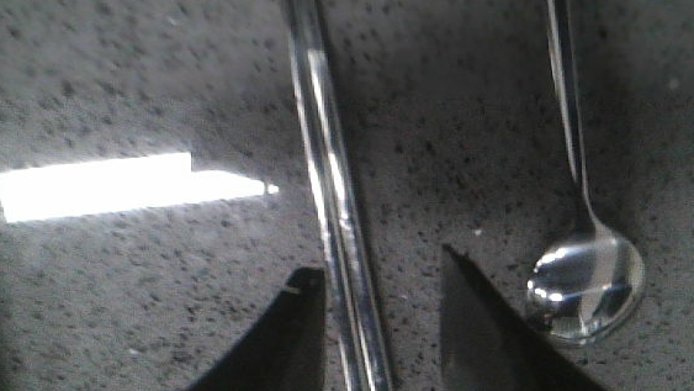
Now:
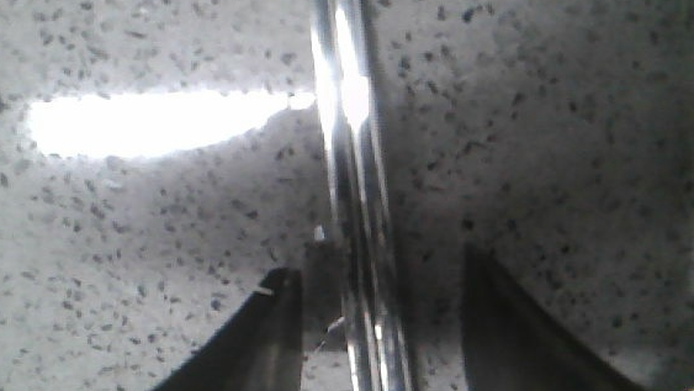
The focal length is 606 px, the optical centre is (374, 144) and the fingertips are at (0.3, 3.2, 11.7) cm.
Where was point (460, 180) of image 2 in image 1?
[391, 118]
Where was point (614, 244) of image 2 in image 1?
[498, 154]
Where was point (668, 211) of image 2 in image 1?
[531, 128]
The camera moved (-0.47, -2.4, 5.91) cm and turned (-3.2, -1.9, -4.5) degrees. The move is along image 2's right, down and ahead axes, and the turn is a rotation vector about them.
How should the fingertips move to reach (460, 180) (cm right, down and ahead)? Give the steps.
Same point in image 1: (391, 118)
Lens distortion: small
With the camera's turn undone = (391, 118) rotated by (3.2, 1.9, 4.5) degrees = (415, 86)
Disparity in y = 86 - 180 = -94 px
Pixels from centre = 86 - 144 = -58 px
Depth = (focal length * move down - pixels from centre * move ahead) / disparity = (606 * (-2.4) - (-58) * 5.91) / (-94) = (-1454.4 - (-342.78)) / (-94) = -1111.62 / (-94) = 11.8 cm
Right of the camera = (x - centre x) * depth / focal length = (460 - 374) * 11.8 / 606 = 1.7 cm
Down from the camera = (y - centre y) * depth / focal length = (180 - 144) * 11.8 / 606 = 0.7 cm
Offset = (right, down, depth) - fingertips = (1.7, 0.7, 11.8) - (0.3, 3.2, 11.7) = (1.4, -2.5, 0.1) cm
Between the fingers? no
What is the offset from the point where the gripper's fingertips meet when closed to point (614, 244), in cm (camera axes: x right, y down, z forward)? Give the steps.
Same point in image 1: (498, 154)
Lens distortion: small
With the camera's turn undone = (498, 154) rotated by (3.2, 1.9, 4.5) degrees = (519, 131)
Disparity in y = 131 - 244 = -113 px
Pixels from centre = 131 - 144 = -13 px
Depth = (focal length * move down - pixels from centre * move ahead) / disparity = (606 * (-2.4) - (-13) * 5.91) / (-113) = (-1454.4 - (-76.83)) / (-113) = -1377.57 / (-113) = 12.2 cm
Right of the camera = (x - centre x) * depth / focal length = (614 - 374) * 12.2 / 606 = 4.8 cm
Down from the camera = (y - centre y) * depth / focal length = (244 - 144) * 12.2 / 606 = 2.0 cm
Offset = (right, down, depth) - fingertips = (4.8, 2.0, 12.2) - (0.3, 3.2, 11.7) = (4.5, -1.2, 0.5) cm
Between the fingers? maybe
